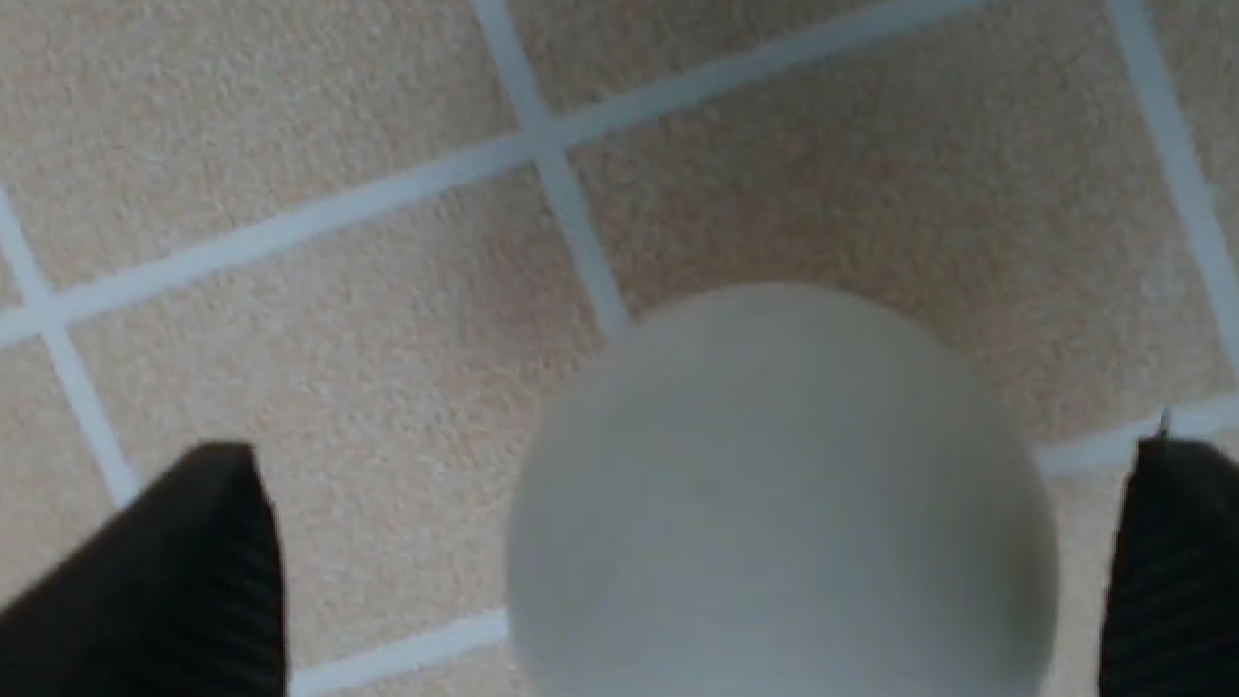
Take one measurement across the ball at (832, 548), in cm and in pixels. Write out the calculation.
True size ≈ 3.8 cm
Edge pixels: (508, 548), (1054, 548)
Size in the image = 1054 − 508 = 546 px
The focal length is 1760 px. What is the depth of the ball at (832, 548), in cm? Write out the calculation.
Distance = focal length × true size / size in the image = 1760 × 3.8 / 546 = 12.2 cm
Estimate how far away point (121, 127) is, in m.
0.149
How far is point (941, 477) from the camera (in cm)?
12.0
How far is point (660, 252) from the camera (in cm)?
14.4
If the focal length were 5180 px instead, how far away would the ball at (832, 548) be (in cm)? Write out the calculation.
Distance = focal length × true size / size in the image = 5180 × 3.8 / 546 = 36.1 cm
